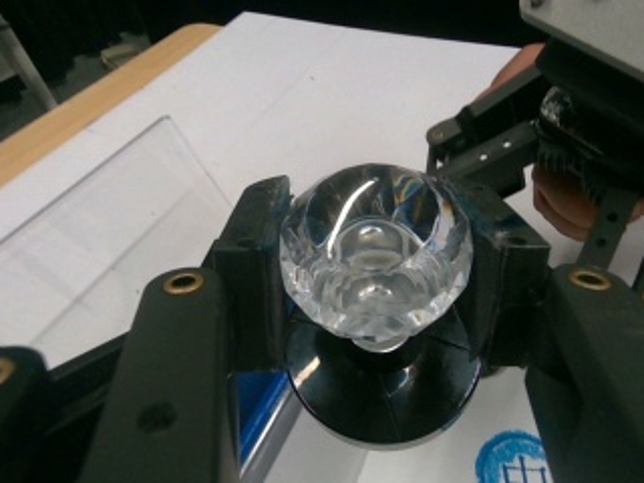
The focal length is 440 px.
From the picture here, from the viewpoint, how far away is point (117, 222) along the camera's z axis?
0.233m

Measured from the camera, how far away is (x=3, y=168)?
1.366ft

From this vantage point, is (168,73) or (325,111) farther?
(168,73)

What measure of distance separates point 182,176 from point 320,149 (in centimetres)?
14.2

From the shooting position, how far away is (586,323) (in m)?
0.064

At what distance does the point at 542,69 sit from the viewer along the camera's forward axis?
129mm

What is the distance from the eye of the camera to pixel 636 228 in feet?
0.929

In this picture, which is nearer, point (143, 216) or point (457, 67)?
point (143, 216)

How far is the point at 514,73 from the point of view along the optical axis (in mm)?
180

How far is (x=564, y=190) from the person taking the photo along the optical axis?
188mm

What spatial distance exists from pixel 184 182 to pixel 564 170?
7.89 inches

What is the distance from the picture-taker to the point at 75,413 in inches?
2.65

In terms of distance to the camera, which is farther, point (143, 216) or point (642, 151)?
point (143, 216)

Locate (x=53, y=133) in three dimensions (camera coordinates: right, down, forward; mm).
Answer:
(-268, -108, 448)

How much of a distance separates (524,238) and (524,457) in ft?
0.540

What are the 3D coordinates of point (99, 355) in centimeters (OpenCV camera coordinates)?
(-3.7, 1.9, 7.5)

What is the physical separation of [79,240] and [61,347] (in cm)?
8.3
